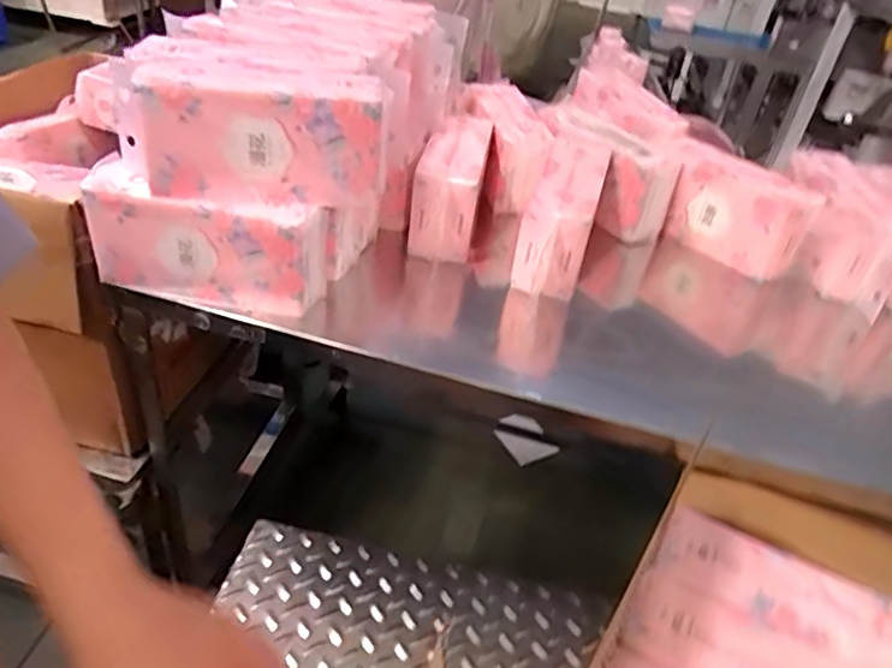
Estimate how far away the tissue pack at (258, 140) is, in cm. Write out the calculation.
Edges: (141, 132), (383, 144)
True size ≈ 26.2 cm
Size in the image = √((383 − 141)² + (144 − 132)²) = 242 px
Focal length ≈ 670 px
Depth = focal length × true size / size in the image = 670 × 26.2 / 242 = 72.5 cm
